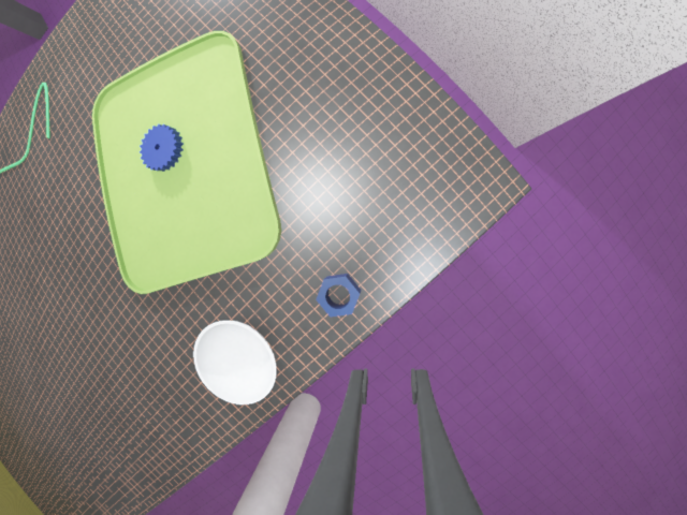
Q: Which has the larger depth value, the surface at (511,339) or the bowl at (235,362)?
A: The surface at (511,339) is farther.
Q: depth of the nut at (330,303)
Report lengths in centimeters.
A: It's 38.6 centimeters away.
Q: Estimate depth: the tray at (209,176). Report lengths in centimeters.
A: Somewhere near 39.7 centimeters.
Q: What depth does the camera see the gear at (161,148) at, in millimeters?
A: Maybe 384 millimeters.
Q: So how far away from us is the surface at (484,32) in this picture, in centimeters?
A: The camera is 60.0 centimeters from the surface at (484,32).
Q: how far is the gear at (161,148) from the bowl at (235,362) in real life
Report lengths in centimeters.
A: Best guess: 25.4 centimeters.
